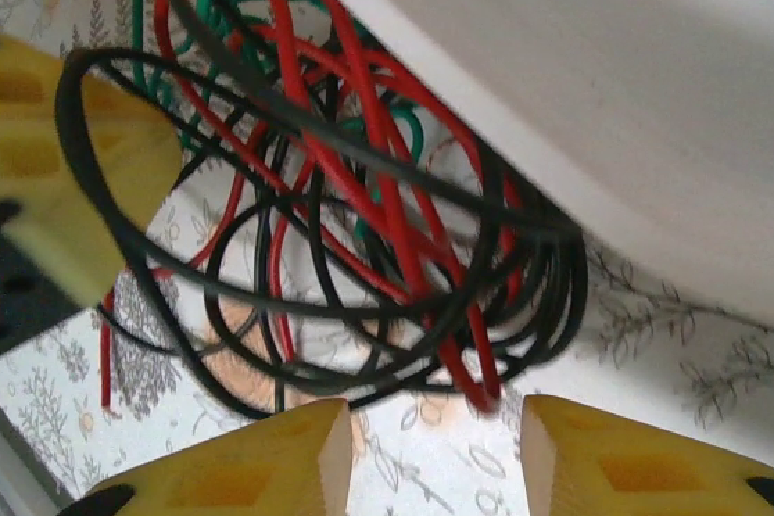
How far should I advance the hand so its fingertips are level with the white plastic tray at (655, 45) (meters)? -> The gripper's remaining advance to be level with the white plastic tray at (655, 45) is 0.062 m.
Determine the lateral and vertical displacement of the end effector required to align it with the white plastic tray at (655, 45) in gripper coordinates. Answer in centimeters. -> The in-plane displacement from the gripper axis to the white plastic tray at (655, 45) amounts to 5.2 cm right and 5.5 cm up.
